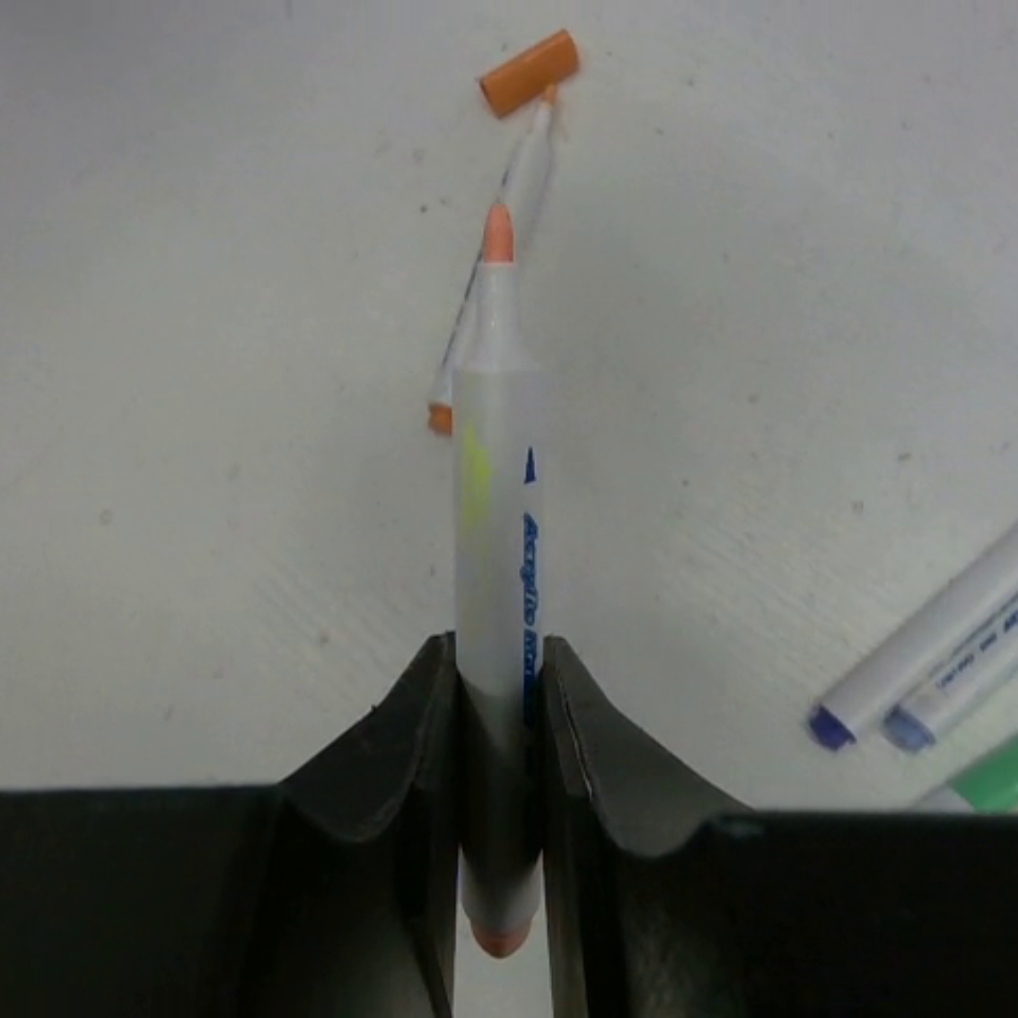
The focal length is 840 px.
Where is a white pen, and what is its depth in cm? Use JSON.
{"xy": [501, 382], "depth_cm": 11.8}
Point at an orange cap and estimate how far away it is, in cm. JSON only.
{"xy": [520, 79], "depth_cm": 25.4}
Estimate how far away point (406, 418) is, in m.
0.257
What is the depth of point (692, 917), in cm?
4.2
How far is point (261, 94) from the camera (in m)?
0.276
